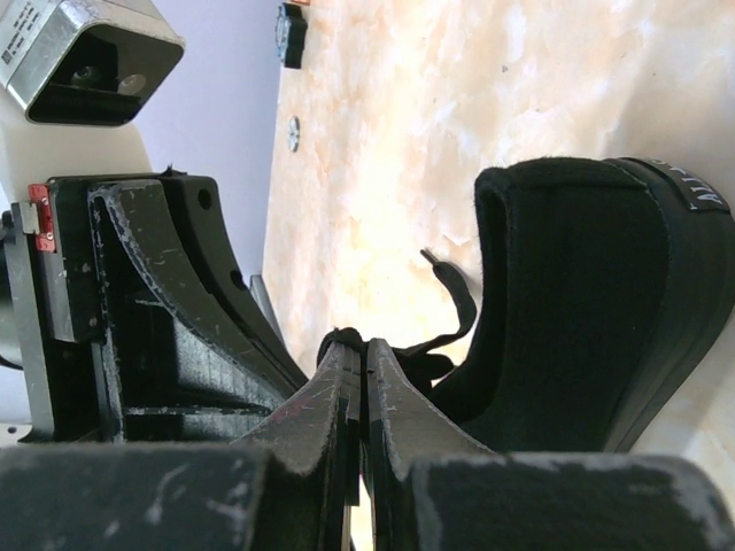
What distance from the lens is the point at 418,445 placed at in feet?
0.239

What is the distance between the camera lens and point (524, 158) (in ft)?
0.721

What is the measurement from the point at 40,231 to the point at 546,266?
14.7 centimetres

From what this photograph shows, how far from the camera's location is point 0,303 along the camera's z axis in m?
0.176

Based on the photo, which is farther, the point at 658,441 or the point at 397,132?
the point at 397,132

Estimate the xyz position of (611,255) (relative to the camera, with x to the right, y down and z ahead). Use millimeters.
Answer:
(62, -5, 125)

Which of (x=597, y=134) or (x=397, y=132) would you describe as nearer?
(x=597, y=134)

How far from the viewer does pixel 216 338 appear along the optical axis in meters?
0.163

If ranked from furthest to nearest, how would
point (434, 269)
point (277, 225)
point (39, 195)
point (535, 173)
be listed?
point (277, 225) > point (434, 269) > point (39, 195) > point (535, 173)

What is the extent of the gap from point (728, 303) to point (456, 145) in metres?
0.163

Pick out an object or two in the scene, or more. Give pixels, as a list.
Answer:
- lace [355,346]

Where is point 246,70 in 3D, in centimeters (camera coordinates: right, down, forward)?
(-16.0, -27.2, 66.2)

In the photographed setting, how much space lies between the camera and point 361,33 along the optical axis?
15.20 inches

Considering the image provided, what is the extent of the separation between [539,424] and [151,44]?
0.554 feet

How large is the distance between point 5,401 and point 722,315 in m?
0.980

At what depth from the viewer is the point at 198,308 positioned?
16.5cm

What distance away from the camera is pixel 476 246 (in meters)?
0.254

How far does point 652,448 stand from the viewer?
163mm
